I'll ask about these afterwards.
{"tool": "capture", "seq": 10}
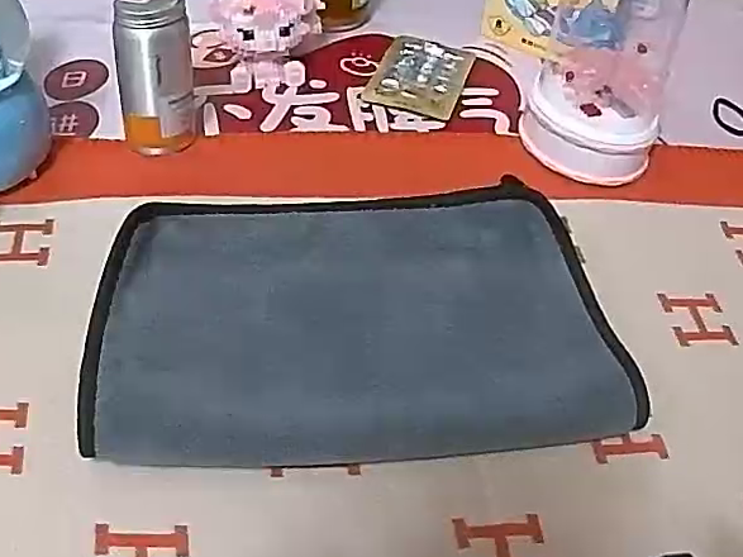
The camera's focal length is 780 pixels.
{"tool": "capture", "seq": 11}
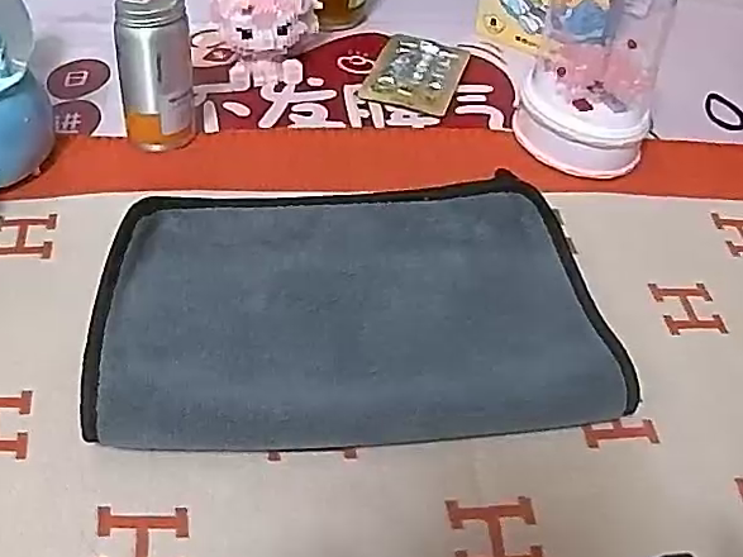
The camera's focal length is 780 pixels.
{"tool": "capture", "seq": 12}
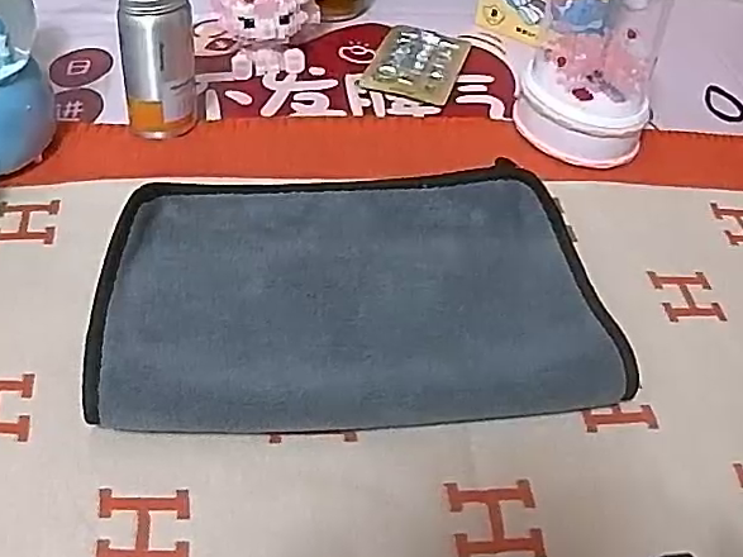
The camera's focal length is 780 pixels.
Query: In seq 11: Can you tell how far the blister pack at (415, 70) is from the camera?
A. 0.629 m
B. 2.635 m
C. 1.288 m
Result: A. 0.629 m
